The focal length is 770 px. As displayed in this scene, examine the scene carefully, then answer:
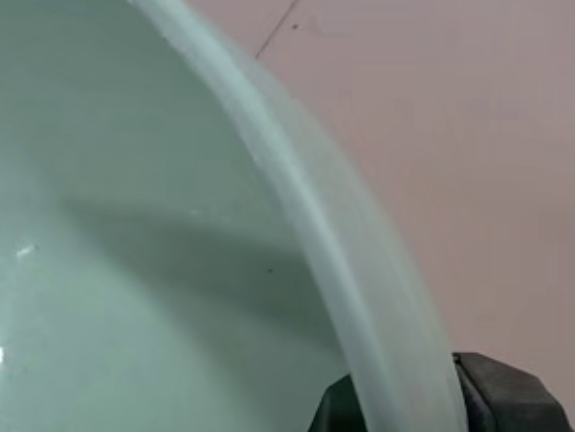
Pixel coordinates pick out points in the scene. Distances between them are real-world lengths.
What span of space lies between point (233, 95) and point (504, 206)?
0.293 ft

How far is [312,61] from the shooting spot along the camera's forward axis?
0.185 m

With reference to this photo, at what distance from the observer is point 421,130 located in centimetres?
15.7

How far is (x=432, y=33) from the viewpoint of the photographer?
0.170 metres

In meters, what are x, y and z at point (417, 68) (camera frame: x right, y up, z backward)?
(0.028, 0.031, -0.167)

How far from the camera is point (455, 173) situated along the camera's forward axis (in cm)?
14.7

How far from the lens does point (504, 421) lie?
6.8 centimetres

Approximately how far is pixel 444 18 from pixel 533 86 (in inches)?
1.19

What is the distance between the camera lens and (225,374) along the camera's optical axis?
0.423ft

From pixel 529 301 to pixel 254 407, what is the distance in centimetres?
5.0

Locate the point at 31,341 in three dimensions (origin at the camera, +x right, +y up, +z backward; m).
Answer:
(-0.048, -0.024, -0.146)

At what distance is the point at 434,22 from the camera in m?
0.171

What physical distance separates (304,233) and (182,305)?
79mm

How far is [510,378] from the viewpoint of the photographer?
7.7 centimetres

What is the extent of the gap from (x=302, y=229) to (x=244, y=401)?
7.5 cm

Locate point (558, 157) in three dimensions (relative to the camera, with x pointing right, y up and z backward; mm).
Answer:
(50, 11, -139)

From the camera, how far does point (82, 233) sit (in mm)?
140
